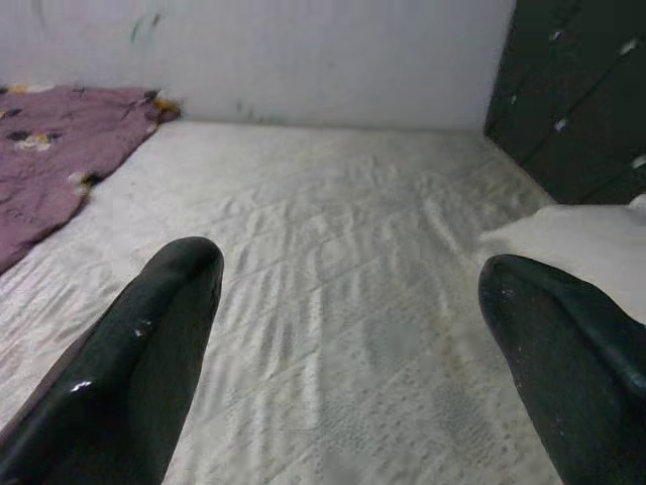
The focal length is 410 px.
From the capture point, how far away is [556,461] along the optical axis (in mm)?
74

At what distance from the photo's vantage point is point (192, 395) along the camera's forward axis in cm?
8.9

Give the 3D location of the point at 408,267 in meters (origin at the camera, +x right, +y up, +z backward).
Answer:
(0.147, -0.045, -0.744)

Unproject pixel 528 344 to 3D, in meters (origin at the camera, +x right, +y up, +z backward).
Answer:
(0.040, -0.020, -0.082)

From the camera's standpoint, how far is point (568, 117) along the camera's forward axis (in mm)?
940

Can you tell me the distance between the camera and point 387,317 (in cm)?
63.0

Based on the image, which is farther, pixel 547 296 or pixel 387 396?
pixel 387 396

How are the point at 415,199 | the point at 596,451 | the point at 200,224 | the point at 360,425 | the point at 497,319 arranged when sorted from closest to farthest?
the point at 596,451, the point at 497,319, the point at 360,425, the point at 200,224, the point at 415,199

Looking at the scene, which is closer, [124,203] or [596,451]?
[596,451]

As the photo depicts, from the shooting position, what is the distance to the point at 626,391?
0.191 feet

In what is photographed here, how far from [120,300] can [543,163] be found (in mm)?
1141

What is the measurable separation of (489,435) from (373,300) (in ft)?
0.83

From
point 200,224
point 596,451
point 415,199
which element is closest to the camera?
point 596,451

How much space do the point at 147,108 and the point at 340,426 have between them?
1.19m

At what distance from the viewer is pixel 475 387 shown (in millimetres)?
531

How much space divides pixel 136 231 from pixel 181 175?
26.5cm

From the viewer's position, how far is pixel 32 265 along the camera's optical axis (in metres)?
0.69

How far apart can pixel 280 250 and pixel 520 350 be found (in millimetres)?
691

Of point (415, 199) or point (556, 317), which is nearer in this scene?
point (556, 317)

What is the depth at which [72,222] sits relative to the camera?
81.1 centimetres

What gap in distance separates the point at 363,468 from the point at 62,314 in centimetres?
47.6

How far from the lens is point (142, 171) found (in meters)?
1.02

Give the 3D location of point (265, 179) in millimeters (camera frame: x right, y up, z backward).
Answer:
(-149, 155, -1019)
